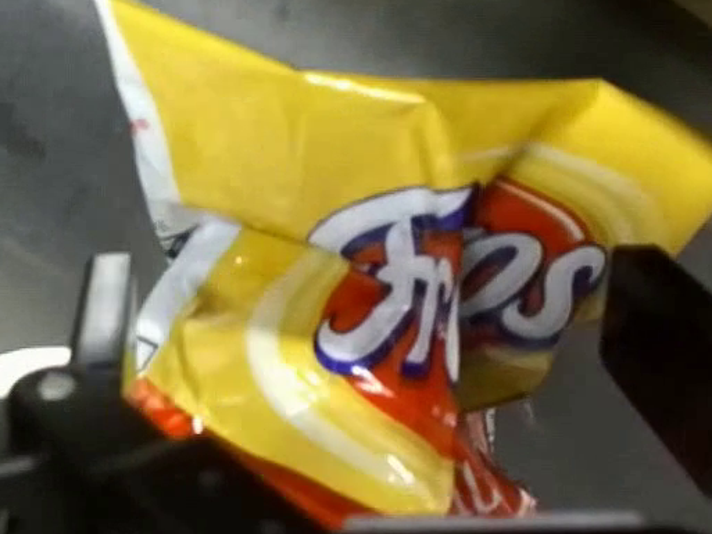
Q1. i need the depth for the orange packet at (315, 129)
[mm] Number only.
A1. 156

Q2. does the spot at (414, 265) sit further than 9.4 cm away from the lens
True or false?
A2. True.

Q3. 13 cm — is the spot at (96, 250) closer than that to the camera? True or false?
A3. False.

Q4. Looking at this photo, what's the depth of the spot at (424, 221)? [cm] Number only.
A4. 15.9

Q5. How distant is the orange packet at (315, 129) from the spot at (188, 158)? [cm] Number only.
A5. 2.1

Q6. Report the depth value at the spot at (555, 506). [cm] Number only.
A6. 23.6

